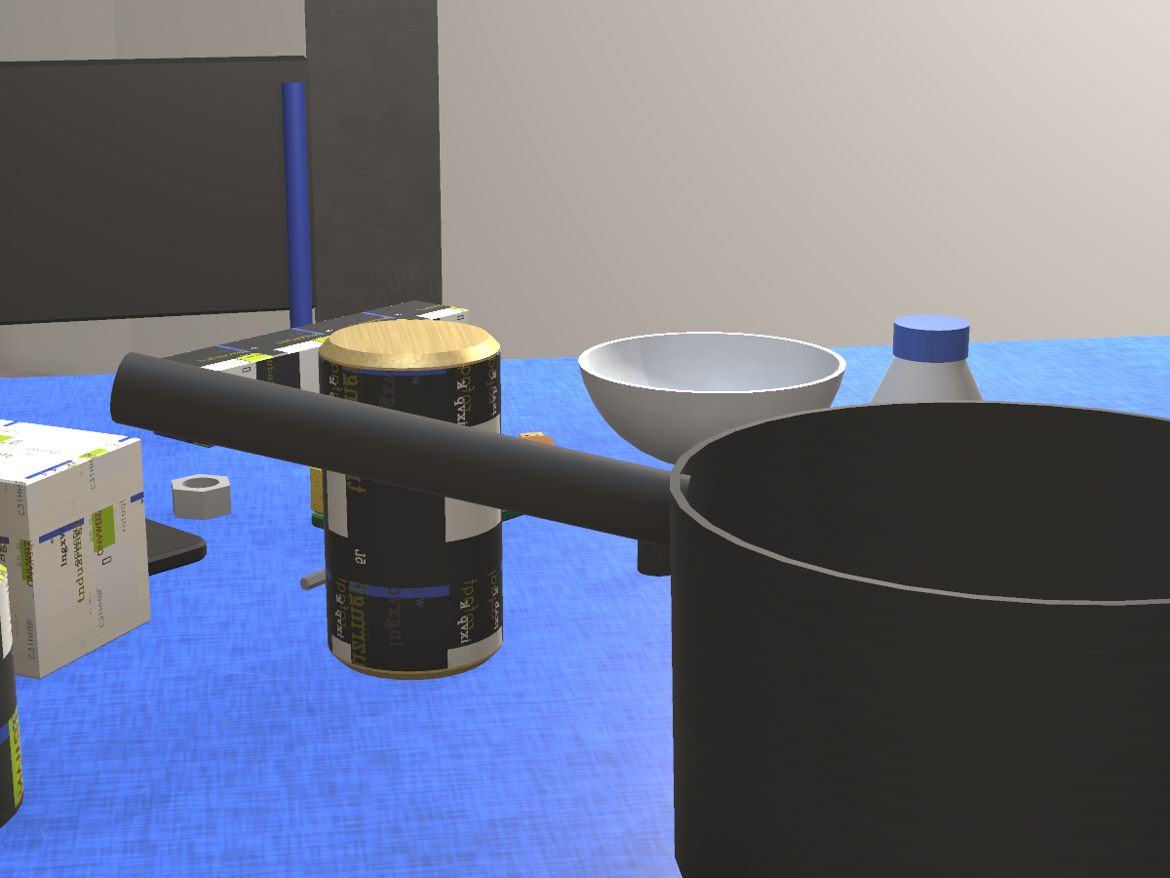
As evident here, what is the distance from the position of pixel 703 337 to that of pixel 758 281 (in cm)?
253.1

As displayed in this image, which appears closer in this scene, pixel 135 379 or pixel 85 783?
pixel 135 379

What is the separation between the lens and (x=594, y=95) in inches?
145.04

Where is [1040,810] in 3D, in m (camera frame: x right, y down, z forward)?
(0.113, 0.092, 0.510)

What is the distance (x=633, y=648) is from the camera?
783 mm

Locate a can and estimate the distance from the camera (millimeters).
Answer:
[405,541], 733 millimeters

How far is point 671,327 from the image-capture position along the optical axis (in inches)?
146.25

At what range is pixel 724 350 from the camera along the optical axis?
1096 millimetres

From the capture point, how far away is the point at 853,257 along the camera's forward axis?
3506mm

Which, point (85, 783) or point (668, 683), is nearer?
point (85, 783)

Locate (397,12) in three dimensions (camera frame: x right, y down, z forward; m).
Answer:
(-0.333, -0.758, 3.654)

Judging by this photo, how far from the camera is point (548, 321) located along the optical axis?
384.3 cm

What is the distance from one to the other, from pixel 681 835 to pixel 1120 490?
192 mm

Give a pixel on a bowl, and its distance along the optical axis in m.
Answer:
(703, 369), 1.096 m

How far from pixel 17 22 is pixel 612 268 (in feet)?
4.883

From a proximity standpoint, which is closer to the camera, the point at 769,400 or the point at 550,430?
the point at 769,400

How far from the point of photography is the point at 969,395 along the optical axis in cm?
81.4

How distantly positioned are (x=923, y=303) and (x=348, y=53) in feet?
3.639

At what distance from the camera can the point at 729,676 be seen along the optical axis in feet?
1.811
